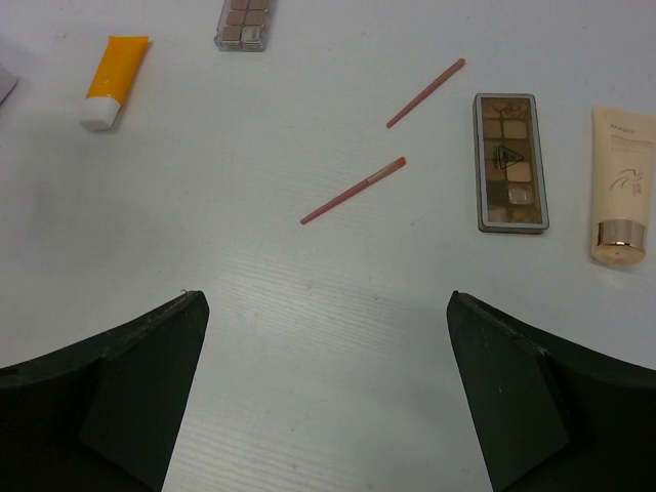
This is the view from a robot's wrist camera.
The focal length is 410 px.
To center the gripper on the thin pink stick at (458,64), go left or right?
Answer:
The answer is right.
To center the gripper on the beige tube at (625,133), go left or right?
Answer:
The answer is right.
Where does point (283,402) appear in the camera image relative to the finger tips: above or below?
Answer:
Point (283,402) appears below the finger tips in the camera image.
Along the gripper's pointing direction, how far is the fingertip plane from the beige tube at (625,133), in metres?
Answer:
That'd be 0.201 metres.
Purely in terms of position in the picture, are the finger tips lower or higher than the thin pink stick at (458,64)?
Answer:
The finger tips are lower in the picture.
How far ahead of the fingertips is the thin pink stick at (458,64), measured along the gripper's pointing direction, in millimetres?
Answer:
295 millimetres from the fingertips.
